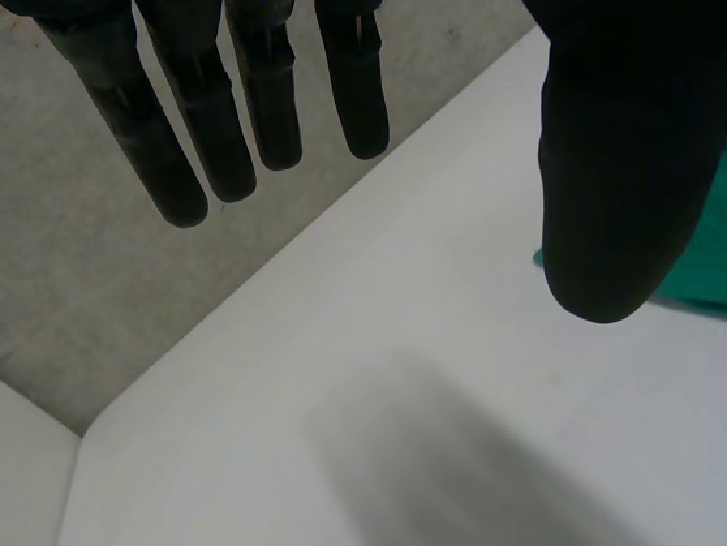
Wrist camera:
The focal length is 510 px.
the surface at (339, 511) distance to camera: 29 cm.
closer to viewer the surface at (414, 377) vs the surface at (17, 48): The surface at (414, 377).
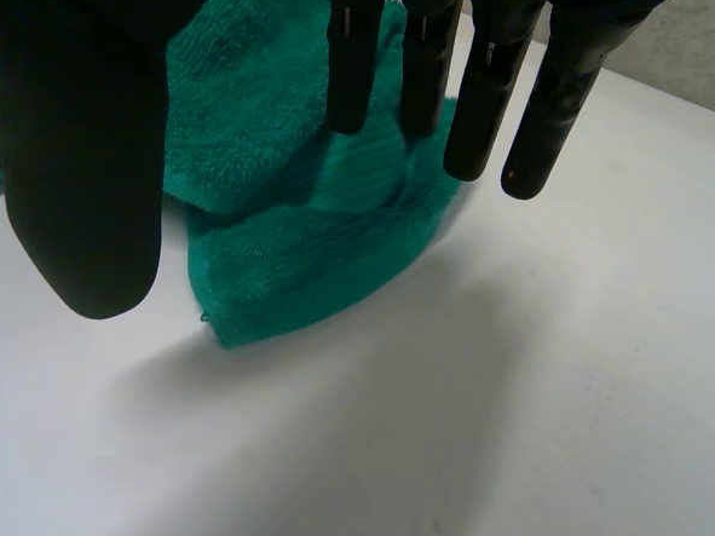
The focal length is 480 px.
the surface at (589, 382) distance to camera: 17 cm.
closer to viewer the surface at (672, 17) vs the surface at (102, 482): The surface at (102, 482).
